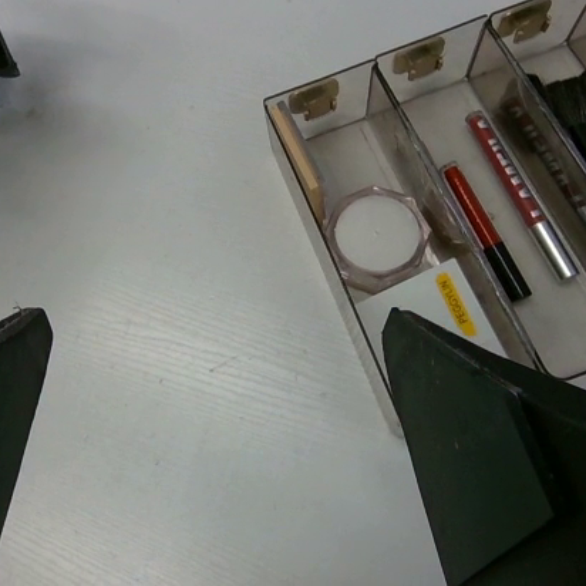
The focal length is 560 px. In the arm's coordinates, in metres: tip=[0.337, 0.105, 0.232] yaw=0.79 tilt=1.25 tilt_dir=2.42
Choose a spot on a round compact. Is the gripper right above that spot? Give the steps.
Round compact: pixel (377, 233)
Where the gripper would land: (277, 410)
Offset right in the image ≈ 0.071 m
Offset up in the image ≈ 0.106 m
Image right, in the arm's axes = (cos(yaw), sin(yaw)) = (cos(0.79), sin(0.79)) = (0.704, 0.710)
Image up, in the arm's axes = (-sin(yaw), cos(yaw)) = (-0.710, 0.704)
Move = offset right × image right + offset up × image up = 0.071 × (0.704, 0.710) + 0.106 × (-0.710, 0.704) = (-0.025, 0.125) m
New position = tip + move = (0.337, 0.105) + (-0.025, 0.125) = (0.312, 0.230) m
Length of the move = √((-0.025)² + 0.125²) = 0.127 m
Lined up (within 0.02 m)? 0.127 ≥ 0.02, so no
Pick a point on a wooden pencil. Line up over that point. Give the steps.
Wooden pencil: pixel (295, 152)
Where the gripper would land: (277, 410)
Offset right in the image ≈ 0.022 m
Offset up in the image ≈ 0.148 m
Image right, in the arm's axes = (cos(yaw), sin(yaw)) = (cos(0.79), sin(0.79)) = (0.704, 0.710)
Image up, in the arm's axes = (-sin(yaw), cos(yaw)) = (-0.710, 0.704)
Move = offset right × image right + offset up × image up = 0.022 × (0.704, 0.710) + 0.148 × (-0.710, 0.704) = (-0.090, 0.120) m
New position = tip + move = (0.337, 0.105) + (-0.090, 0.120) = (0.247, 0.225) m
Length of the move = √((-0.090)² + 0.120²) = 0.150 m
Lined up already (within 0.02 m)? 0.150 ≥ 0.02, so no
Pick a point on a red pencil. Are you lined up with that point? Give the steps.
Red pencil: pixel (487, 232)
Where the gripper would land: (277, 410)
Offset right in the image ≈ 0.143 m
Offset up in the image ≈ 0.108 m
Image right, in the arm's axes = (cos(yaw), sin(yaw)) = (cos(0.79), sin(0.79)) = (0.704, 0.710)
Image up, in the arm's axes = (-sin(yaw), cos(yaw)) = (-0.710, 0.704)
Move = offset right × image right + offset up × image up = 0.143 × (0.704, 0.710) + 0.108 × (-0.710, 0.704) = (0.024, 0.178) m
New position = tip + move = (0.337, 0.105) + (0.024, 0.178) = (0.361, 0.283) m
Length of the move = √(0.024² + 0.178²) = 0.180 m
Lined up (within 0.02 m)? 0.180 ≥ 0.02, so no
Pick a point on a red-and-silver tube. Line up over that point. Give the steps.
Red-and-silver tube: pixel (524, 195)
Where the gripper would land: (277, 410)
Offset right in the image ≈ 0.170 m
Offset up in the image ≈ 0.132 m
Image right, in the arm's axes = (cos(yaw), sin(yaw)) = (cos(0.79), sin(0.79)) = (0.704, 0.710)
Image up, in the arm's axes = (-sin(yaw), cos(yaw)) = (-0.710, 0.704)
Move = offset right × image right + offset up × image up = 0.170 × (0.704, 0.710) + 0.132 × (-0.710, 0.704) = (0.026, 0.214) m
New position = tip + move = (0.337, 0.105) + (0.026, 0.214) = (0.363, 0.319) m
Length of the move = √(0.026² + 0.214²) = 0.216 m
Lined up already (within 0.02 m)? 0.216 ≥ 0.02, so no
